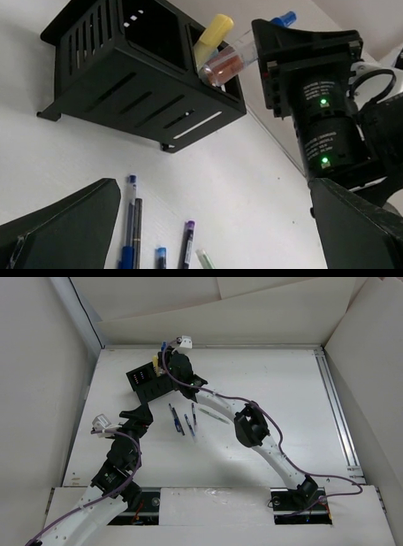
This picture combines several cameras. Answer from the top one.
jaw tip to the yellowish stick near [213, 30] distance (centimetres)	28.7
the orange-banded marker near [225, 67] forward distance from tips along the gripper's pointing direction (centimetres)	24.4
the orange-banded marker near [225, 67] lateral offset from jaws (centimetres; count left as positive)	-0.4
